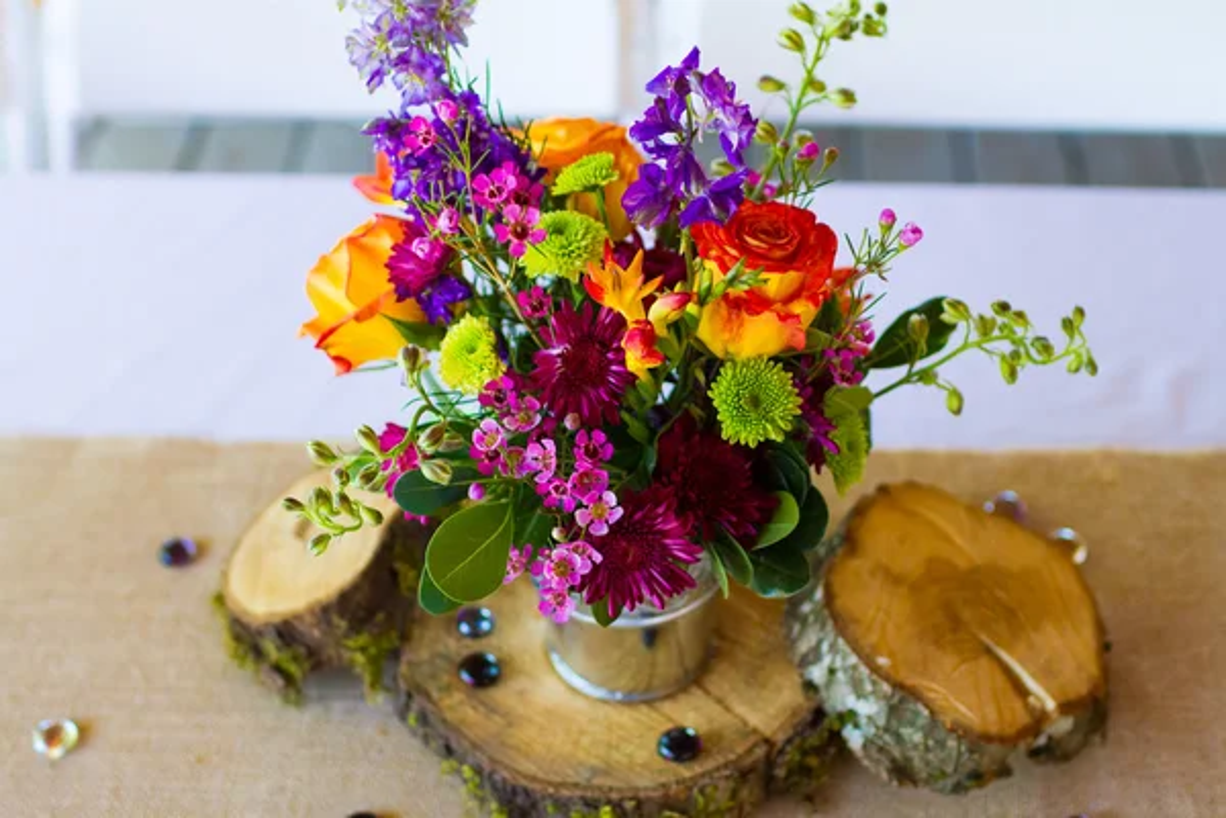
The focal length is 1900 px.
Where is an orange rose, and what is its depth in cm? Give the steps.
Pixel: (358, 297)
Edges: (348, 371), (370, 219)
Apparent size = √((370 − 348)² + (371 − 219)²) = 154 px
Real size ≈ 6.1 cm
Depth = focal length × real size ÷ apparent size = 1900 × 6.1 ÷ 154 = 75.3 cm
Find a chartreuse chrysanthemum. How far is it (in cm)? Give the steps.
Pixel: (755, 401)
Edges: (724, 365), (783, 438)
Apparent size = √((783 − 724)² + (438 − 365)²) = 94 px
Real size ≈ 3.5 cm
Depth = focal length × real size ÷ apparent size = 1900 × 3.5 ÷ 94 = 70.7 cm
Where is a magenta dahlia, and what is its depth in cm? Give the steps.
Pixel: (712, 483)
Edges: (665, 434), (757, 536)
Apparent size = √((757 − 665)² + (536 − 434)²) = 137 px
Real size ≈ 5.3 cm
Depth = focal length × real size ÷ apparent size = 1900 × 5.3 ÷ 137 = 73.5 cm
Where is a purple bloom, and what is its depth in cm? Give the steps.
Pixel: (677, 152)
Edges: (681, 225), (697, 50)
Apparent size = √((697 − 681)² + (225 − 50)²) = 176 px
Real size ≈ 6.3 cm
Depth = focal length × real size ÷ apparent size = 1900 × 6.3 ÷ 176 = 68.0 cm
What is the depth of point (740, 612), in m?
0.92
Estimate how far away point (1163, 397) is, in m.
1.09
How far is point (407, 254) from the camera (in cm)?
73.7
